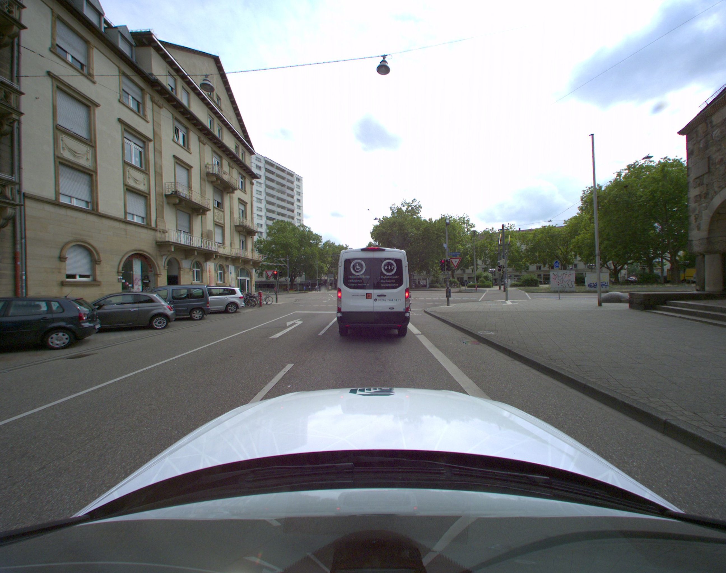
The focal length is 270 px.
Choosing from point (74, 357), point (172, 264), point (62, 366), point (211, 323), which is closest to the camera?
point (62, 366)

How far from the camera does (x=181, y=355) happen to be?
650 centimetres

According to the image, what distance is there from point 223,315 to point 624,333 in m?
17.2

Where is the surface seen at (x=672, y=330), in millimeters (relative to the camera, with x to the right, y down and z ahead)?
(7322, 1069, 6523)

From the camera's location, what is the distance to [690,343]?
17.4ft

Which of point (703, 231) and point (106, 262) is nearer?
point (703, 231)

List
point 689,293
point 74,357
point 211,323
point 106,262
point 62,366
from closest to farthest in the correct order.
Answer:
point 62,366
point 74,357
point 689,293
point 211,323
point 106,262

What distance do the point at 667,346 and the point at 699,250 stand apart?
26.5ft

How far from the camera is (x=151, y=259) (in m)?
18.2

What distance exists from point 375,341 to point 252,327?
19.7 ft

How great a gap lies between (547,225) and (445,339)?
83.9 metres

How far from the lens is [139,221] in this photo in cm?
1785

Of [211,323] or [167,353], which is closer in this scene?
[167,353]

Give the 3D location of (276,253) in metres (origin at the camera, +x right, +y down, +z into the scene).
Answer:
(-25.89, -8.63, 76.33)

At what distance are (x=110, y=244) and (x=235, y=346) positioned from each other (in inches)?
553

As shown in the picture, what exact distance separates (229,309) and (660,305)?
2019cm

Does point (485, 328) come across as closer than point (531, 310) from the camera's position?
Yes

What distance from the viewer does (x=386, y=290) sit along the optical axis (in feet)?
23.7

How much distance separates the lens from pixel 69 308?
25.8 ft

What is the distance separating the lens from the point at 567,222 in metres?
69.8

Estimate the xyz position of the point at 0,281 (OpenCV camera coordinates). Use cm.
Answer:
(-1449, -14, 1072)

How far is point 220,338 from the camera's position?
8726mm

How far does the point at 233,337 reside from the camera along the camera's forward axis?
8.68 metres
